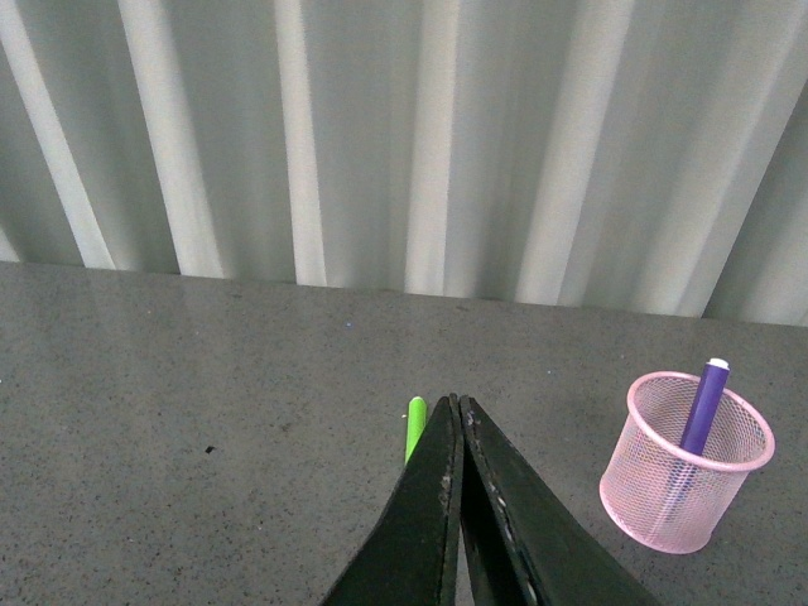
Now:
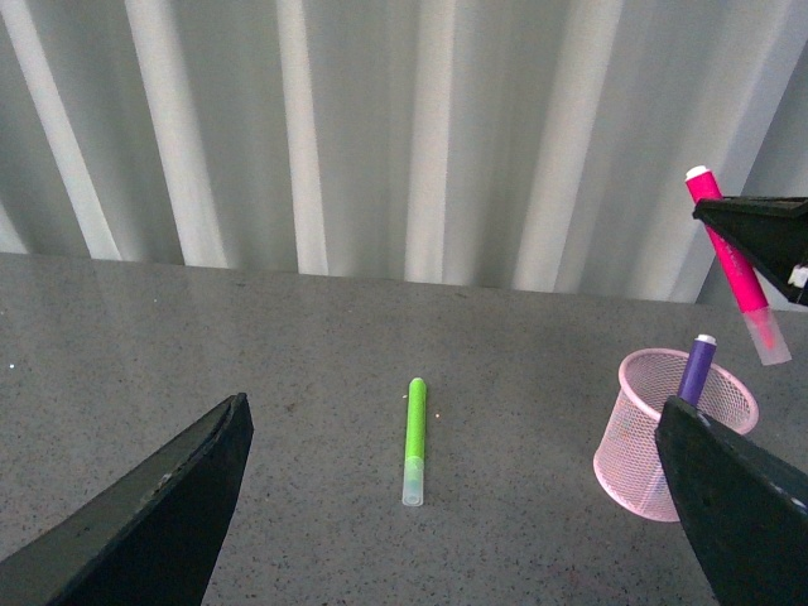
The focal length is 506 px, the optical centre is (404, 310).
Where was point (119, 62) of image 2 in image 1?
[113, 67]
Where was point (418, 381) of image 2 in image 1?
[418, 400]
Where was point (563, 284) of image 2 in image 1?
[567, 297]
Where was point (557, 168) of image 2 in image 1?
[562, 179]
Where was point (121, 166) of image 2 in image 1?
[115, 173]
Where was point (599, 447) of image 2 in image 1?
[605, 472]
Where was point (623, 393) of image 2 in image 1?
[631, 419]
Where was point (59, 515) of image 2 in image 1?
[42, 545]
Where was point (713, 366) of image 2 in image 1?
[726, 391]
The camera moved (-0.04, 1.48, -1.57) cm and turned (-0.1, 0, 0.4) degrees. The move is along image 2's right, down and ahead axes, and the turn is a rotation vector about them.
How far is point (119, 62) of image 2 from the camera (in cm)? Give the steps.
Match in image 1: (113, 67)
Lens distortion: small
Without the rotation = (113, 67) rotated by (0.1, 0, -0.4) degrees = (111, 68)
Shift in x = 111 − 119 = -8 px, too small to triangulate
Depth by eye ≈ 58.1 cm
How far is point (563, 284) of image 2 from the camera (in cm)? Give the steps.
Match in image 1: (567, 297)
Lens distortion: small
Without the rotation = (567, 297) rotated by (0.1, 0, -0.4) degrees = (567, 295)
Shift in y = 295 − 284 = 11 px
Pixels from centre = 295 − 310 = -15 px
Depth = (focal length × move down − pixels from centre × move ahead) / shift = (506 × 1.48 − (-15) × (-1.57)) / 11 = (748.88 − 23.55) / 11 = 725.33 / 11 = 65.9 cm
